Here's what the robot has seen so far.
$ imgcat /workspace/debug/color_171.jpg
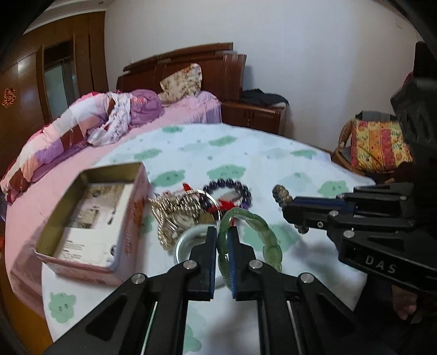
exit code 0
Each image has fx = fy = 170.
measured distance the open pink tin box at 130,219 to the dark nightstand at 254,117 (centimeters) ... 133
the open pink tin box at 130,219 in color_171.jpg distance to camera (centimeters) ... 18
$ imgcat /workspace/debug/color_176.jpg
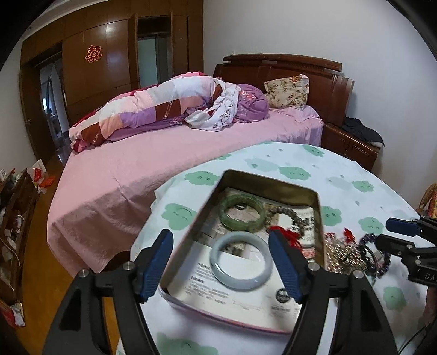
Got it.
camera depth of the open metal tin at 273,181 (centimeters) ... 24
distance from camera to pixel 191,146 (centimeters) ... 76
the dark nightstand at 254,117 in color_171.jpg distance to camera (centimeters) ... 129
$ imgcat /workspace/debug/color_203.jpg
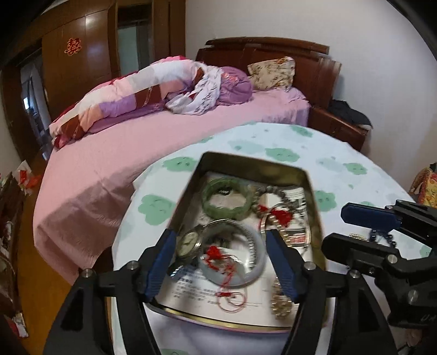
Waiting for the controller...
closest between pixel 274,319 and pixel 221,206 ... pixel 274,319
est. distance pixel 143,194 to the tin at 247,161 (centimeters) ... 15
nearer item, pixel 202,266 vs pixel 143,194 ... pixel 202,266
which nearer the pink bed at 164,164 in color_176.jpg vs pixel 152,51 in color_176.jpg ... pink bed at 164,164 in color_176.jpg
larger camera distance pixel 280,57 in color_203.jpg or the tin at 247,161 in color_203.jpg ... pixel 280,57 in color_203.jpg
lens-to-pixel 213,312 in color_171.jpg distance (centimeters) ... 13
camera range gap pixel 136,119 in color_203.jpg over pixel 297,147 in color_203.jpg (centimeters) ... 50
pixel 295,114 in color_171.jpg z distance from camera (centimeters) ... 144
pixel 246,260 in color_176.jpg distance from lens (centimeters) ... 19
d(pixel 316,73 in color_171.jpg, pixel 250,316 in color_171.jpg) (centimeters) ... 175
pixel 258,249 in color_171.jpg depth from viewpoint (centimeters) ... 18
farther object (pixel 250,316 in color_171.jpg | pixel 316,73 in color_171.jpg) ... pixel 316,73 in color_171.jpg
